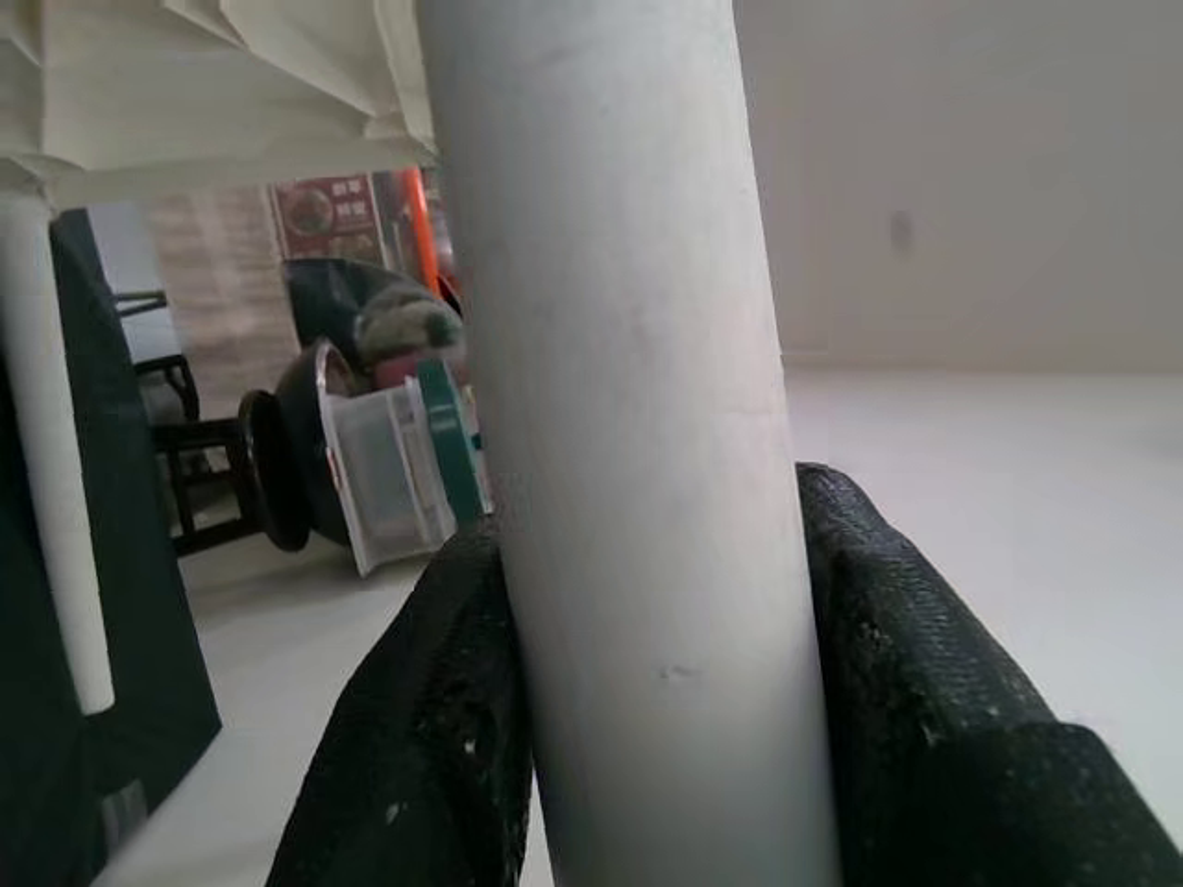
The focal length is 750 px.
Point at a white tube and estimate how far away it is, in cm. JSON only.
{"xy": [594, 115], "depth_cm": 5.9}
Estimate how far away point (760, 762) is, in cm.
6.4
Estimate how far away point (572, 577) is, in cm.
6.4
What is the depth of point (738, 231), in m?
0.062
